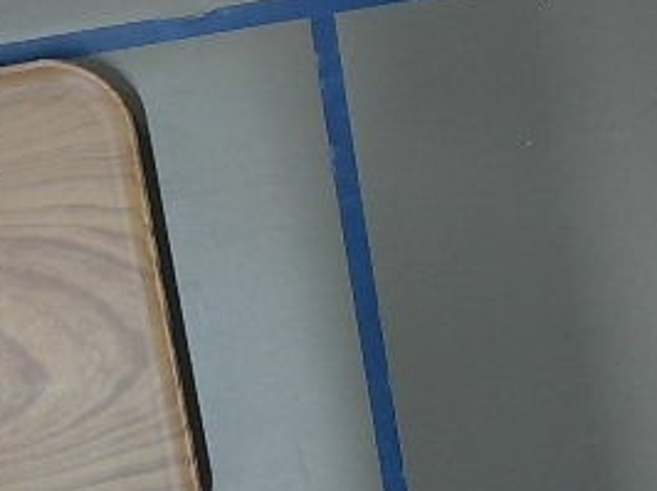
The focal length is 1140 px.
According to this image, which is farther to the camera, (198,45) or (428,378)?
(428,378)

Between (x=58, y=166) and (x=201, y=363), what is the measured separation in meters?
0.102

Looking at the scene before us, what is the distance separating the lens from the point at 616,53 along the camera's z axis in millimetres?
465

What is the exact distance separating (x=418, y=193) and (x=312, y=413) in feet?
0.341

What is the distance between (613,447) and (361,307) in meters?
0.124

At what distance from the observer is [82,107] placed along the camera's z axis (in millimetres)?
456

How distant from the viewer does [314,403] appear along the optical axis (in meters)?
0.488

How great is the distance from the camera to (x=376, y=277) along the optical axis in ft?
1.570

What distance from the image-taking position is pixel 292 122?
1.524 feet

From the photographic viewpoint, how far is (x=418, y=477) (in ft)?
1.628

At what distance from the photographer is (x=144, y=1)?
0.452m

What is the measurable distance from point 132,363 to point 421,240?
13.1 centimetres

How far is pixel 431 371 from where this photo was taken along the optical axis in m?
0.487

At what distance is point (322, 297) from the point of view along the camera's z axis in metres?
0.479

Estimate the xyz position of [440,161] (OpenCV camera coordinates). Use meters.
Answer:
(0.046, -0.035, 0.470)

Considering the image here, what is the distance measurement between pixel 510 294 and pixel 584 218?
4.4 centimetres

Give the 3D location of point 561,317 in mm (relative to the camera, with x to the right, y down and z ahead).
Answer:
(97, 30, 485)

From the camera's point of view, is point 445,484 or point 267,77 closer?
point 267,77

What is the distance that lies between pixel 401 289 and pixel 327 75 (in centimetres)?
9.5

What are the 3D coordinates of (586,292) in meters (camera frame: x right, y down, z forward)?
(0.107, 0.019, 0.484)

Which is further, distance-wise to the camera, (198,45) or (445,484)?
(445,484)
